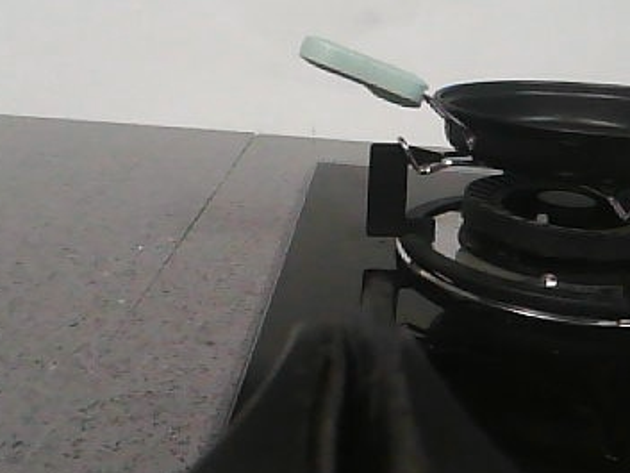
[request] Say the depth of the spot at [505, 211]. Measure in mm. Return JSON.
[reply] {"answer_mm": 438}
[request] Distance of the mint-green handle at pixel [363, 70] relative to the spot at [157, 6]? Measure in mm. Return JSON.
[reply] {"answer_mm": 409}
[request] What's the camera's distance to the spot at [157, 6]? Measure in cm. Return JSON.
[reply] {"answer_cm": 72.4}
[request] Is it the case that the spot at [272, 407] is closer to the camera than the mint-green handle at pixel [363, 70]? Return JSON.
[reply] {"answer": true}
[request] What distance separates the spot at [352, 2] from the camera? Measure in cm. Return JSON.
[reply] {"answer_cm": 71.0}
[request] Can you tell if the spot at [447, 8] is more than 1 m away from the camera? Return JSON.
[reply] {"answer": false}
